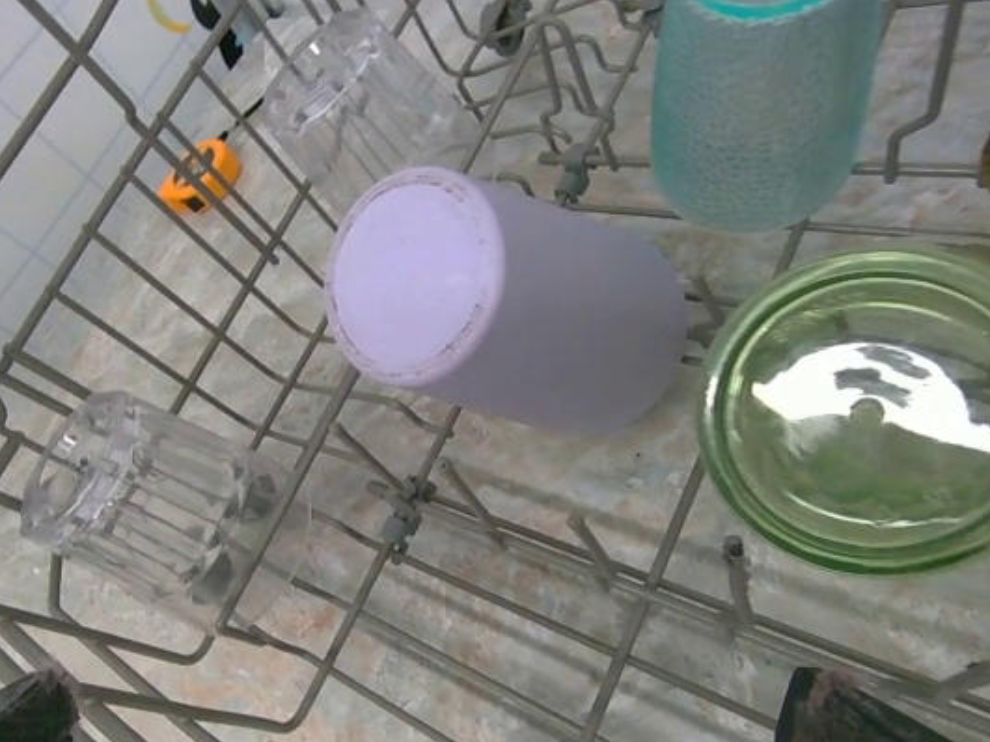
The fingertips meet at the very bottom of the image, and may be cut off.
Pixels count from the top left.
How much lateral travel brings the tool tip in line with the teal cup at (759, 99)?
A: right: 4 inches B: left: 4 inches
A: right: 4 inches
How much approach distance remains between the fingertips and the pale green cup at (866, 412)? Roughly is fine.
2 inches
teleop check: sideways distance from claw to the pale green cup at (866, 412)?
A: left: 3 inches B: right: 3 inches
B: right: 3 inches
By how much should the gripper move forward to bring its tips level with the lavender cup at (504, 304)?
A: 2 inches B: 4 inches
B: 4 inches
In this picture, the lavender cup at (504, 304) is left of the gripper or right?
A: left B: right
B: right
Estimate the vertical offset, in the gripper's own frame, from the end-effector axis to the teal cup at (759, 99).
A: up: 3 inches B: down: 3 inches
A: up: 3 inches
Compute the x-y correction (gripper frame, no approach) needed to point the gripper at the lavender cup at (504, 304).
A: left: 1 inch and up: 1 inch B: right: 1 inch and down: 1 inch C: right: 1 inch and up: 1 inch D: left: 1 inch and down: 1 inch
C: right: 1 inch and up: 1 inch
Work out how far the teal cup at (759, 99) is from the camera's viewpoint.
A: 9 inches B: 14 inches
A: 9 inches
